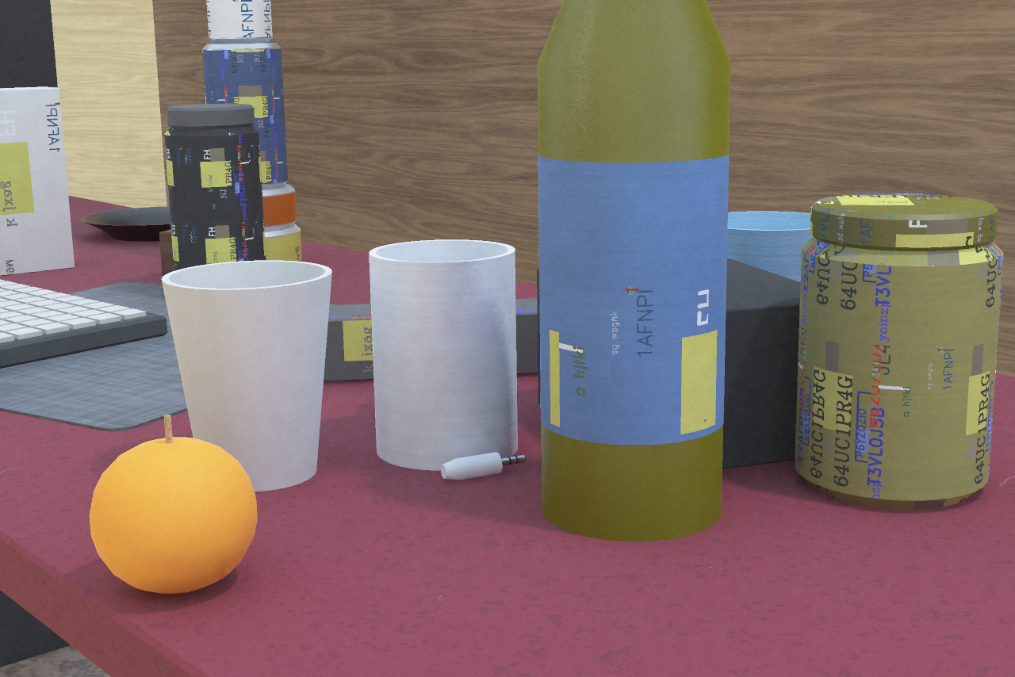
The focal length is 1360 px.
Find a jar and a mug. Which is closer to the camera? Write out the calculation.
Jar: pixel (898, 349), depth ≈ 55.0 cm
Mug: pixel (443, 350), depth ≈ 61.7 cm
Compare the depths: 55.0 < 61.7
Answer: jar
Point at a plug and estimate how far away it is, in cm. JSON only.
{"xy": [477, 465], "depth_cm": 61.4}
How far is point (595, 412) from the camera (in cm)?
53.1
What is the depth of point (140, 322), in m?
0.899
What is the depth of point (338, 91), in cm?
154.3
